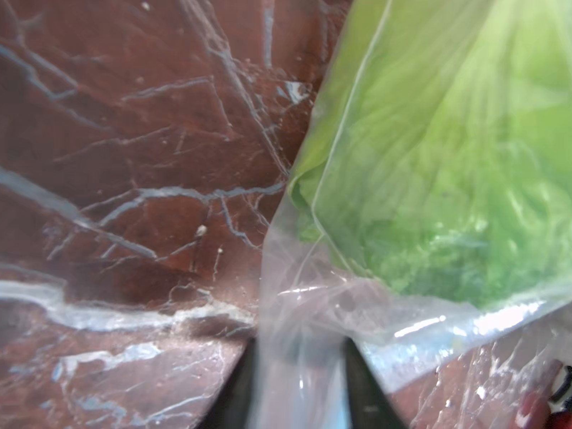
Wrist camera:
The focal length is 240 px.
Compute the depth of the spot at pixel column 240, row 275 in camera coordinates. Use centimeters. 12.7 cm
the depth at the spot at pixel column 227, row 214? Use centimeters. 11.9 cm
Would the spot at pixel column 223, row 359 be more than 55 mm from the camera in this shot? yep
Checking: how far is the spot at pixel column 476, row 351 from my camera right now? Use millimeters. 252 mm
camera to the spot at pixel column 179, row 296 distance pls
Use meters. 0.117 m
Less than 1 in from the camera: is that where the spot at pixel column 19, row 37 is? nope
